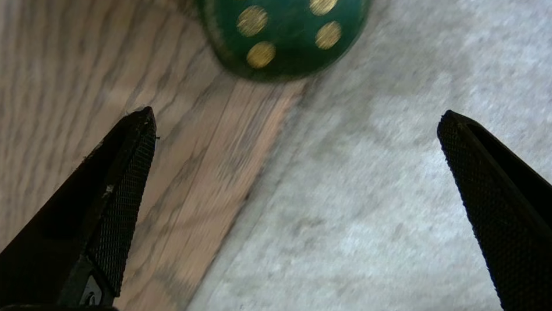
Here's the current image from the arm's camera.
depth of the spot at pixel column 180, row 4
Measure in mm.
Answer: The spot at pixel column 180, row 4 appears at a camera distance of 157 mm.
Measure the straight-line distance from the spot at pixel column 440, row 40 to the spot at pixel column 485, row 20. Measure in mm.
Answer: A straight line from the spot at pixel column 440, row 40 to the spot at pixel column 485, row 20 would be 23 mm long.
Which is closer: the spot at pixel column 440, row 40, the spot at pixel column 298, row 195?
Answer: In this photo, of the spot at pixel column 440, row 40 and the spot at pixel column 298, row 195, the one closer to the camera is the spot at pixel column 440, row 40.
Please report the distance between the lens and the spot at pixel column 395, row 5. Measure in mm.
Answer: The camera's distance to the spot at pixel column 395, row 5 comes out to 177 mm.
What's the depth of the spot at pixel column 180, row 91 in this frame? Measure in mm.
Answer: From the lens, the spot at pixel column 180, row 91 is about 188 mm away.
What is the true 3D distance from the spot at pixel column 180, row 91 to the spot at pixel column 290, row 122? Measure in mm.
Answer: The spot at pixel column 290, row 122 lies at a distance from the spot at pixel column 180, row 91 of about 62 mm.
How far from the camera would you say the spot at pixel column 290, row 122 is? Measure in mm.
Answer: The scene depth at the spot at pixel column 290, row 122 is 213 mm.
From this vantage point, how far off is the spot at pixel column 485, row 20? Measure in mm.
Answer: Relative to the camera, the spot at pixel column 485, row 20 sits at a depth of 191 mm.
